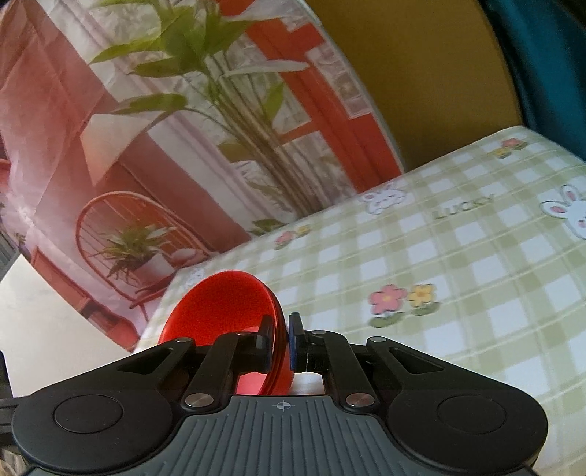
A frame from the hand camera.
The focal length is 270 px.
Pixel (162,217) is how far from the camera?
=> 63.9 cm
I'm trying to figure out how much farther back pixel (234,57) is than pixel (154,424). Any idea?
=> 33.8 cm
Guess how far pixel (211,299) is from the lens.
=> 19.5 cm
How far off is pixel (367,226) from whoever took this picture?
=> 39.9 cm
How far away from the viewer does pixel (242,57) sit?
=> 38.3 cm
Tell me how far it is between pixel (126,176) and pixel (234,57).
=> 36.4 cm
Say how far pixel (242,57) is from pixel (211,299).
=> 42.2 cm
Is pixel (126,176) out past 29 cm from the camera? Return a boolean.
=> True
